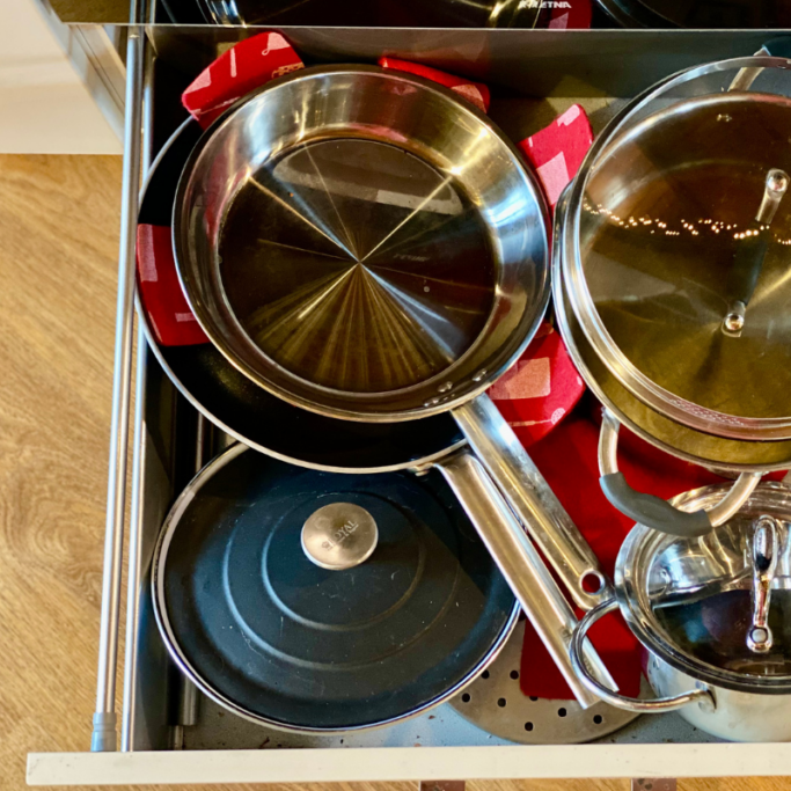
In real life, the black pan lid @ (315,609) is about 9.4 inches long.
